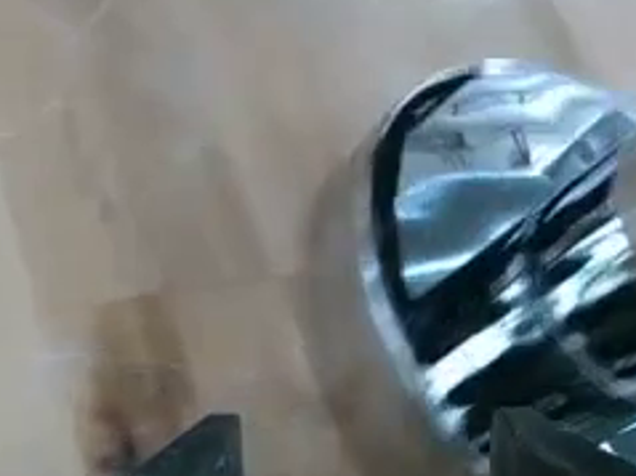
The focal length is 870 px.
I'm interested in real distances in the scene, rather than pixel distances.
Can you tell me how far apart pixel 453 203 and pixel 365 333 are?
27 millimetres

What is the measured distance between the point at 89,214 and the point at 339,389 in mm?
52

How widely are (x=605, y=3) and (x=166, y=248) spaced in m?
0.160

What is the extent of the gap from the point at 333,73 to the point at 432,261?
0.065 metres

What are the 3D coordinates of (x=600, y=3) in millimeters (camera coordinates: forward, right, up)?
(246, 79, 65)

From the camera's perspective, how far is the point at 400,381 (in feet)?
0.435

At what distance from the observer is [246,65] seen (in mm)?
180

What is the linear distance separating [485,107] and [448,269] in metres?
0.037

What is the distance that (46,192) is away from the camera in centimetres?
14.5

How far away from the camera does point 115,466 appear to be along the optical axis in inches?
4.87

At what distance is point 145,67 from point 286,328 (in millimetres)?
59

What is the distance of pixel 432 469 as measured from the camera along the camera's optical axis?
0.131m

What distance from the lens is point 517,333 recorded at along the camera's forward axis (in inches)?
5.00

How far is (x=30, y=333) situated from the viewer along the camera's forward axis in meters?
0.130

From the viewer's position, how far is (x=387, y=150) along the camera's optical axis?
0.150 m

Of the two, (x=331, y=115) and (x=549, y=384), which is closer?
(x=549, y=384)

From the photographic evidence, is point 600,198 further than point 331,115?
No

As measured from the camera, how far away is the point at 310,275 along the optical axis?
6.16 inches

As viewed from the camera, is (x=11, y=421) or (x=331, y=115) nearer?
(x=11, y=421)

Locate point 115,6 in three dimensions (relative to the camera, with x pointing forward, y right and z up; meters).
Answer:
(0.174, -0.040, 0.046)

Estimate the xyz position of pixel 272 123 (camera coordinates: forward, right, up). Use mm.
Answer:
(174, -9, 22)
